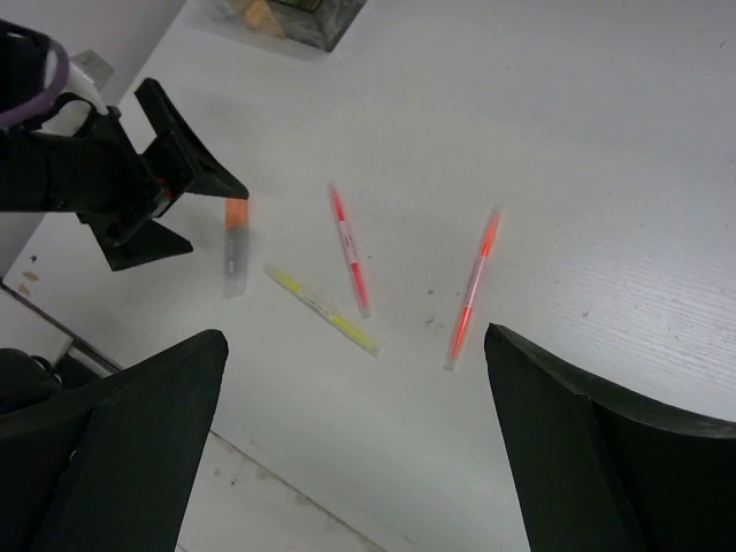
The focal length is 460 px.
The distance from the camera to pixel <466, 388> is fifteen inches.
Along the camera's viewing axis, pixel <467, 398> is fifteen inches out.
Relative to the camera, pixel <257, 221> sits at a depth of nineteen inches.
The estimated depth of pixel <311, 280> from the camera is eighteen inches.
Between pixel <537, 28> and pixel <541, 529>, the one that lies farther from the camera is pixel <537, 28>.
